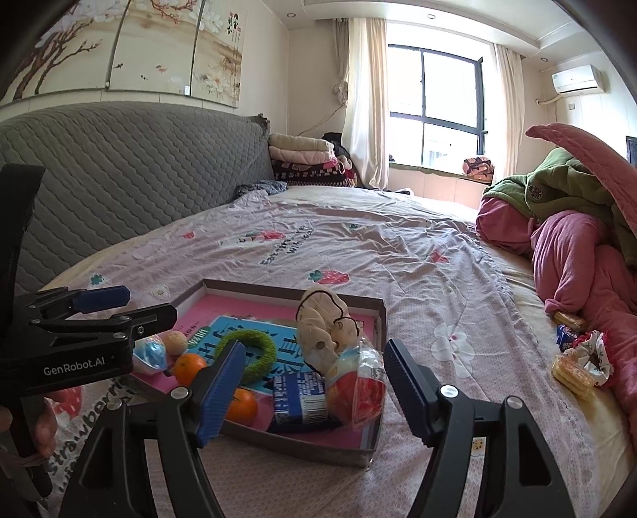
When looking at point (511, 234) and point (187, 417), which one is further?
point (511, 234)

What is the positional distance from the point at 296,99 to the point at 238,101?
1.09 meters

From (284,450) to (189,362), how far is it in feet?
0.42

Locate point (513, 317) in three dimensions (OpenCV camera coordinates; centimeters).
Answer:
(32.9, 6.5, 30.6)

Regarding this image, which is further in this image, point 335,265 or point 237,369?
point 335,265

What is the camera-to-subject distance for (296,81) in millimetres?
2187

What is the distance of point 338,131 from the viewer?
236.9 cm

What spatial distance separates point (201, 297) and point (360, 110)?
2.63 metres

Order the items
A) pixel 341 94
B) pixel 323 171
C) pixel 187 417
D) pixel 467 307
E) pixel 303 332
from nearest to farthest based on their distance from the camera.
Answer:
1. pixel 187 417
2. pixel 303 332
3. pixel 467 307
4. pixel 323 171
5. pixel 341 94

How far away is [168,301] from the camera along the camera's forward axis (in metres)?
0.37

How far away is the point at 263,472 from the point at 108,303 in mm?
194

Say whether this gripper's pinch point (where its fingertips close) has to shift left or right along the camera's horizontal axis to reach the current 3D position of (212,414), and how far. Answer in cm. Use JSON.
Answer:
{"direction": "left", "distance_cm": 3.7}

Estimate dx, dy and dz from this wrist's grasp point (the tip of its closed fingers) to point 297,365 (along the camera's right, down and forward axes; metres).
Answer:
(-0.022, 0.061, 0.133)

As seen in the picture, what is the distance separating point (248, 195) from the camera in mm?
1003

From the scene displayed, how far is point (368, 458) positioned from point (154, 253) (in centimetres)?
64.2

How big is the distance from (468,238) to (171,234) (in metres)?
0.93

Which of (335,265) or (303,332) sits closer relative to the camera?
(303,332)

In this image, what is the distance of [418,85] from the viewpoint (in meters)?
2.39

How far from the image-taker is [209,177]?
1111mm

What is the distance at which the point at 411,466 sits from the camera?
5.83 inches

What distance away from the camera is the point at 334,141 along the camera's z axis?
2.38 metres

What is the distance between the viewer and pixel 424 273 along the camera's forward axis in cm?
47.0

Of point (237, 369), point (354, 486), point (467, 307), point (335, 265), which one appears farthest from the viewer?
point (335, 265)

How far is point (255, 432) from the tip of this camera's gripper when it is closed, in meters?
0.10

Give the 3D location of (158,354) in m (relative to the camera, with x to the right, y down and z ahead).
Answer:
(-0.172, 0.083, 0.216)

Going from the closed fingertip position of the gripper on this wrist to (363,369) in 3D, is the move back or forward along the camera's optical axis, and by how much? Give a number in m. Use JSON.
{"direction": "forward", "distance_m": 0.036}

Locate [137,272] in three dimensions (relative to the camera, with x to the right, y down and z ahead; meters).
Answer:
(-0.404, -0.015, 0.444)
